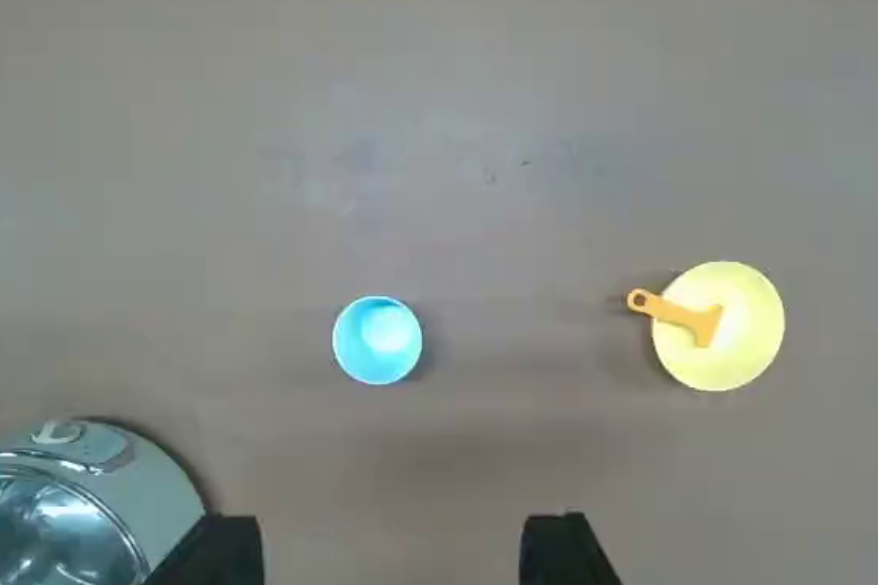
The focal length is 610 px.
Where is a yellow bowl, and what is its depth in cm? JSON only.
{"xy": [743, 339], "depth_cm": 57.9}
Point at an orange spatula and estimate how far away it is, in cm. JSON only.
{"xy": [678, 312], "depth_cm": 55.8}
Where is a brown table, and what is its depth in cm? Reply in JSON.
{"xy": [447, 82], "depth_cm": 56.3}
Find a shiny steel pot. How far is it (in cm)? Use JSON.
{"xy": [47, 510], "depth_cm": 56.9}
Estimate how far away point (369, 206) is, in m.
0.583
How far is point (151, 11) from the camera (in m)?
0.559
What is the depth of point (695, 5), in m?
0.548
